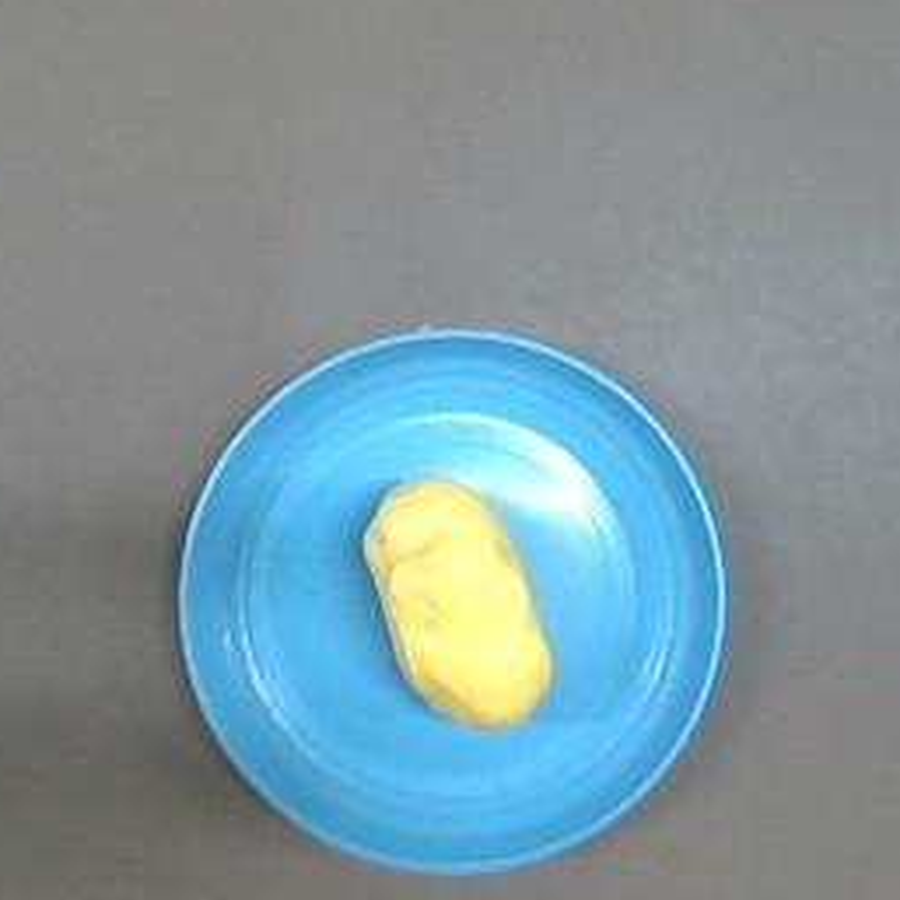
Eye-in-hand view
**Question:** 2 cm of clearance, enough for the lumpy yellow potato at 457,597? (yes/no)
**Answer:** no

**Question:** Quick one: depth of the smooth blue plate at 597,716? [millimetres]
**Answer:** 511 mm

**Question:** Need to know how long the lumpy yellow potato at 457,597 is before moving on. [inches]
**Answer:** 3.5 in

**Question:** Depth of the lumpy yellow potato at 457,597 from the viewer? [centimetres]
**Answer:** 45.7 cm

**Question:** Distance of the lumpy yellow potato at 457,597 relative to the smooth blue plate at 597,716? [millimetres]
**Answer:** 88 mm

